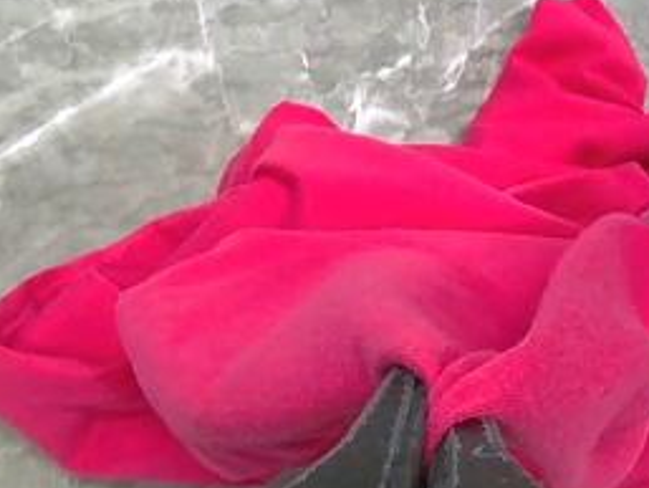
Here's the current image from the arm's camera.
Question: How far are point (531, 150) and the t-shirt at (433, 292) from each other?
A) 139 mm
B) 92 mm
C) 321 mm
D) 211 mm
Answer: A)

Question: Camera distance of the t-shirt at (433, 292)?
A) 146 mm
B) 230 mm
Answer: B)

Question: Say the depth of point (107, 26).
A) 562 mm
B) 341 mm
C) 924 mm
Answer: B)

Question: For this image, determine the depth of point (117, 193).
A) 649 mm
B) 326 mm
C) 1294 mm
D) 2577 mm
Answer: B)

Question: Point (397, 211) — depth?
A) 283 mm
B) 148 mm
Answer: A)

